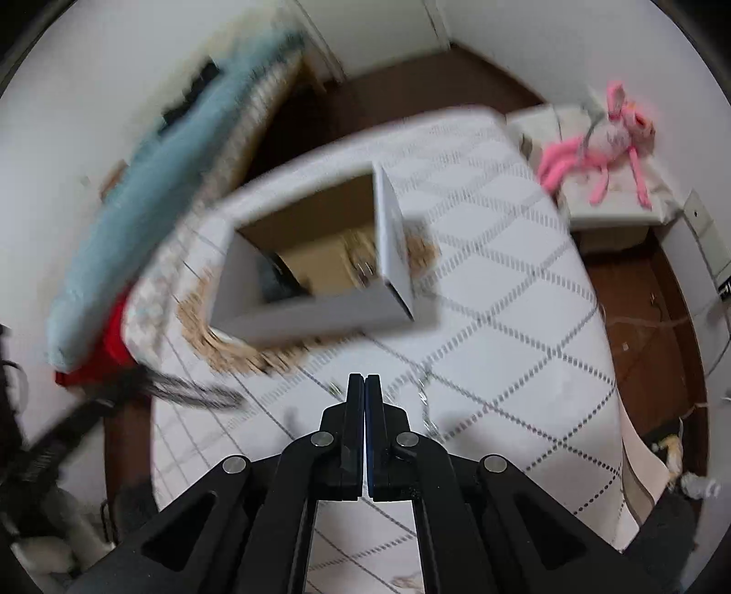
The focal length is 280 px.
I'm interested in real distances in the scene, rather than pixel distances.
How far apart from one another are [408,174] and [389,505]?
0.34m

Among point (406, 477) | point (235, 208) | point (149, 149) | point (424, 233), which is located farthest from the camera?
point (149, 149)

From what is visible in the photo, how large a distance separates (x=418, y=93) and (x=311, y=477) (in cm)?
165.6

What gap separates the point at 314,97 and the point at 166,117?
110.7 cm

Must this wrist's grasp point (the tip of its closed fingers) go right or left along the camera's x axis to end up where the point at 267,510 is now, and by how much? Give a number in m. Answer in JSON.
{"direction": "left", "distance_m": 0.023}

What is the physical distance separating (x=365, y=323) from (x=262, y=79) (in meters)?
1.33

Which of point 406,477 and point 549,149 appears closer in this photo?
point 406,477

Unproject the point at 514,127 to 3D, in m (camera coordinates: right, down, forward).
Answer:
(0.420, -0.509, 0.578)

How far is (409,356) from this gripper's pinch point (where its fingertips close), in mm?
101

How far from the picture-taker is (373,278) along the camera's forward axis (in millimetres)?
261

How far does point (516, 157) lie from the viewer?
25.2 cm

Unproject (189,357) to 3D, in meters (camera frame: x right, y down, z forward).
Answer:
(-0.247, 0.066, 0.342)

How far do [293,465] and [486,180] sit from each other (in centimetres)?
30.2

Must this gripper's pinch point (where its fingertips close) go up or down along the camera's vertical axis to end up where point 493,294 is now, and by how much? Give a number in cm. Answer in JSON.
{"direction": "up", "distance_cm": 4.9}

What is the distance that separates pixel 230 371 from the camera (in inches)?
11.70

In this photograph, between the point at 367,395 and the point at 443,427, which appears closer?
the point at 367,395

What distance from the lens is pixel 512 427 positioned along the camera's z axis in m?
0.17

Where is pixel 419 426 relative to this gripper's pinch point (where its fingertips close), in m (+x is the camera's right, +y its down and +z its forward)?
(0.041, 0.051, 0.069)

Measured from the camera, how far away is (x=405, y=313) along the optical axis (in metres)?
0.22

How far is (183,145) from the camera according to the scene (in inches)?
19.89

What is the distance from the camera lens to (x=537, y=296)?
0.640 ft

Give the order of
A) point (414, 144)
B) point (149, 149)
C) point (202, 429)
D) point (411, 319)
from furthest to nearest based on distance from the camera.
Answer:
point (149, 149)
point (414, 144)
point (202, 429)
point (411, 319)

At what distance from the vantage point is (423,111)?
1.07 m

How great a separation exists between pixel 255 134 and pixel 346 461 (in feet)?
3.36

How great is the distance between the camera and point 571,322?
175 millimetres

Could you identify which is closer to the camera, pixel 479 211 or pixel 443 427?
pixel 443 427

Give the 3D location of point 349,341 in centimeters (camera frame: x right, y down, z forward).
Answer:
(-1.3, 2.7, 25.0)
